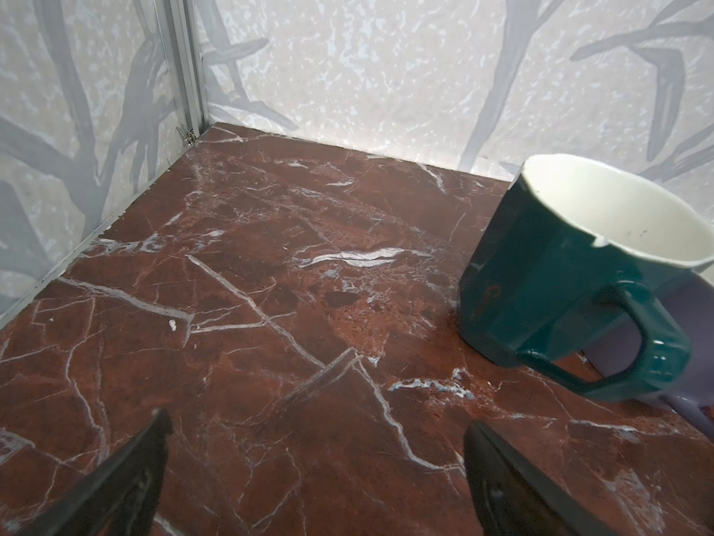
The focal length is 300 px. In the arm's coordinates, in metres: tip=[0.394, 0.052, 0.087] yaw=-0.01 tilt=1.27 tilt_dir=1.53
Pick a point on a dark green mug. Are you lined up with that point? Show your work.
Dark green mug: at (590, 242)
Where the gripper would land if lowered vertically: (301, 494)
Gap right in the picture ~ 0.111 m
Gap up in the picture ~ 0.062 m
Picture right, in the arm's axes = (cos(yaw), sin(yaw)) = (cos(-0.01), sin(-0.01)) = (1.000, -0.010)
Picture up, in the arm's axes = (-sin(yaw), cos(yaw)) = (0.010, 1.000)
Move = gap right * picture right + gap up * picture up = 0.111 * (1.000, -0.010) + 0.062 * (0.010, 1.000) = (0.112, 0.061) m
Goal = tip + move = (0.394, 0.052) + (0.112, 0.061) = (0.506, 0.113) m
Length of the move = sqrt(0.112**2 + 0.061**2) = 0.128 m
Lined up (within 0.02 m)? 0.128 >= 0.02, so no
